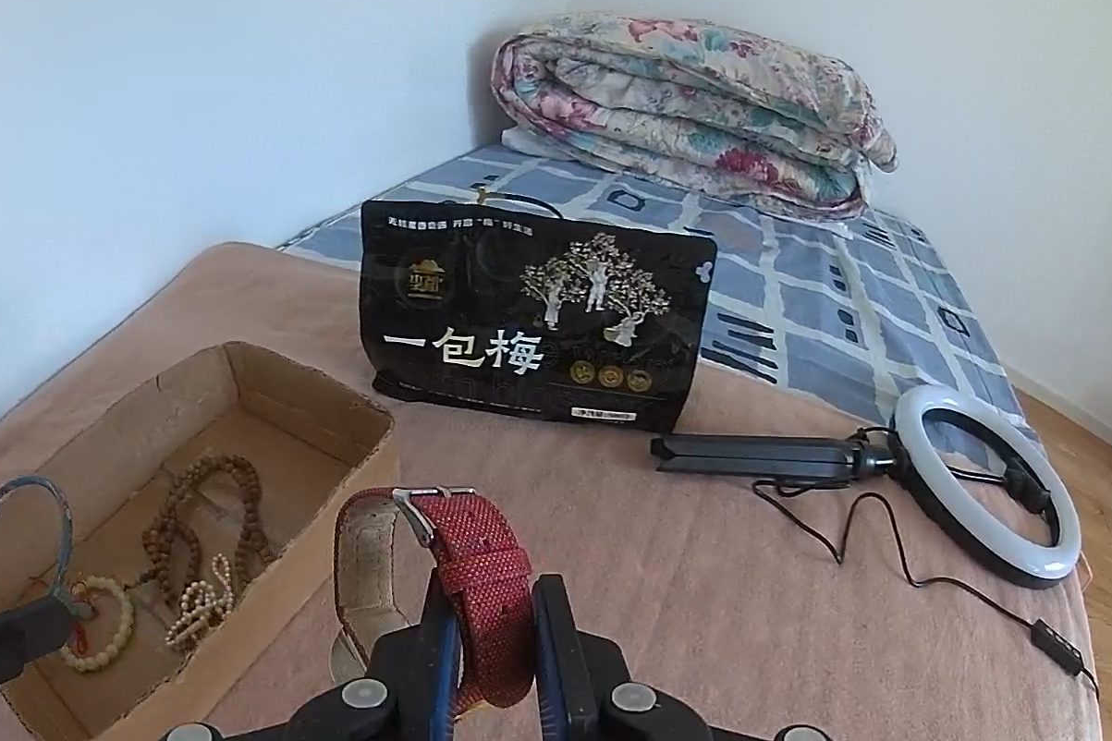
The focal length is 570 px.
**Question:** Whats the length of the black snack bag located at [484, 305]
[inches] Roughly is fine.
**Answer:** 9 in

**Question:** please estimate depth for the black snack bag located at [484, 305]
[inches] Roughly is fine.
**Answer:** 15 in

**Question:** How far off is the red-strap watch located at [484, 572] from whoever took this picture? [inches] Roughly is fine.
**Answer:** 4 in

